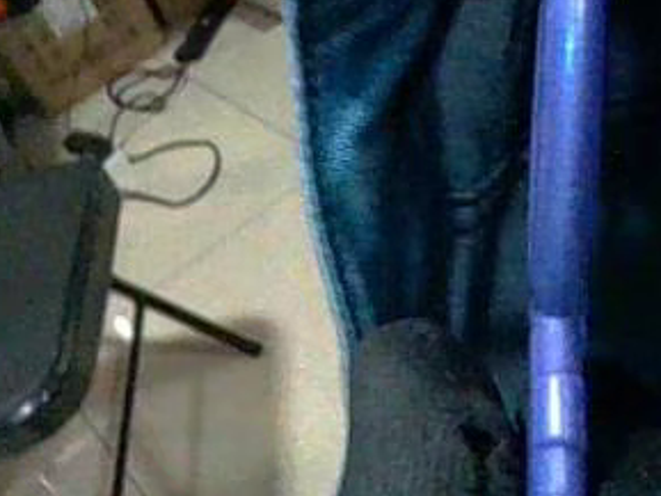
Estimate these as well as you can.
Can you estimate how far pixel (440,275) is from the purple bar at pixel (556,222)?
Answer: My estimate is 7.9 centimetres.
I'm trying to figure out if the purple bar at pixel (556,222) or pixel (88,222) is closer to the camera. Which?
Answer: Should be the purple bar at pixel (556,222).
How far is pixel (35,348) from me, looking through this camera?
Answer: Its depth is about 84.9 centimetres.
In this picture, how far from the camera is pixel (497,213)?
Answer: That's 15.0 centimetres.
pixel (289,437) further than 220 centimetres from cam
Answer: no
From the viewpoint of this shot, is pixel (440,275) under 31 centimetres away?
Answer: yes
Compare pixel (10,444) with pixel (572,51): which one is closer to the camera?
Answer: Pretty sure it's pixel (572,51).
